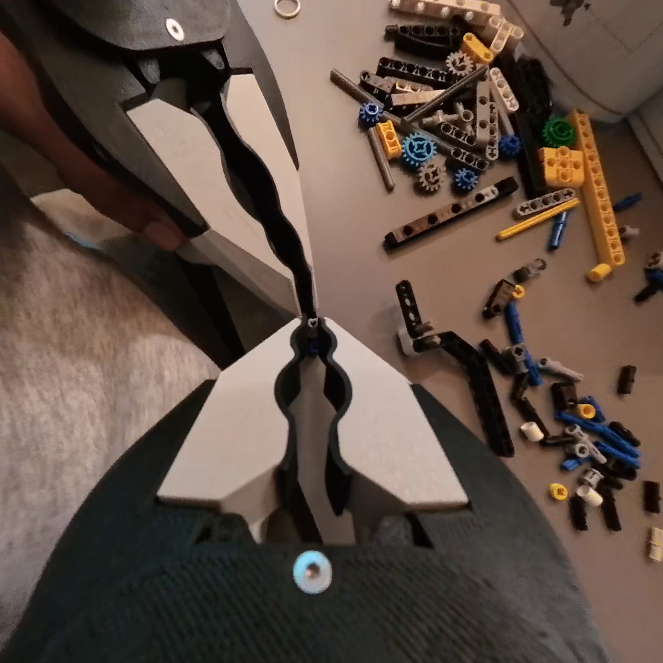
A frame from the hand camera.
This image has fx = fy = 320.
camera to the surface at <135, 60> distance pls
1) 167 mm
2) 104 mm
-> 2)
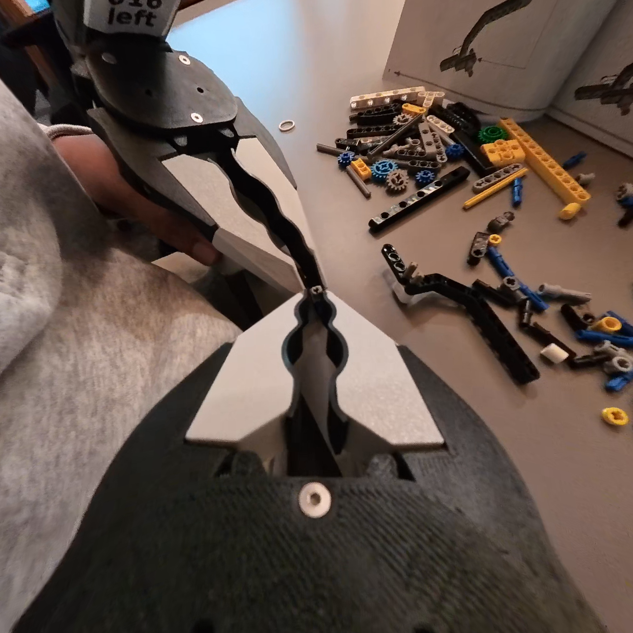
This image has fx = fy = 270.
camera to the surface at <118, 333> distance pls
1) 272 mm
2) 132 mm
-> 2)
